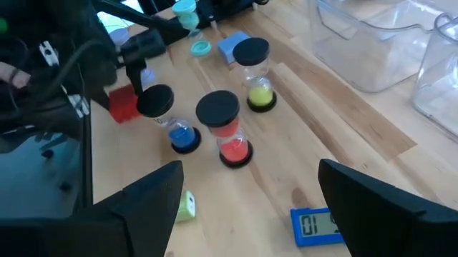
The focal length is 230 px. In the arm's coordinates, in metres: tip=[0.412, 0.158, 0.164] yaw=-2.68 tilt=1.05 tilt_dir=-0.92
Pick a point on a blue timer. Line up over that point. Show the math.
Blue timer: at (314, 225)
Going straight down, the gripper lands at: (293, 240)
Offset right in the image: about 0.022 m
Offset up in the image: about 0.013 m
Image right, in the arm's axes = (cos(yaw), sin(yaw)) = (cos(-2.68), sin(-2.68)) = (-0.895, -0.445)
Image up, in the arm's axes = (-sin(yaw), cos(yaw)) = (0.445, -0.895)
Move = offset right * image right + offset up * image up = 0.022 * (-0.895, -0.445) + 0.013 * (0.445, -0.895) = (-0.014, -0.021) m
Target = tip + move = (0.412, 0.158) + (-0.014, -0.021) = (0.398, 0.137) m
Length of the move = sqrt((-0.014)^2 + (-0.021)^2) = 0.025 m
Already lined up (within 0.02 m)? 0.025 >= 0.02, so no
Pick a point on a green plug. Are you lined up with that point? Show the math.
Green plug: at (187, 205)
Going straight down, the gripper lands at: (293, 240)
Offset right in the image: about -0.111 m
Offset up in the image: about 0.040 m
Image right, in the arm's axes = (cos(yaw), sin(yaw)) = (cos(-2.68), sin(-2.68)) = (-0.895, -0.445)
Image up, in the arm's axes = (-sin(yaw), cos(yaw)) = (0.445, -0.895)
Move = offset right * image right + offset up * image up = -0.111 * (-0.895, -0.445) + 0.040 * (0.445, -0.895) = (0.117, 0.014) m
Target = tip + move = (0.412, 0.158) + (0.117, 0.014) = (0.529, 0.172) m
Length of the move = sqrt(0.117^2 + 0.014^2) = 0.118 m
Lined up (within 0.02 m)? 0.118 >= 0.02, so no
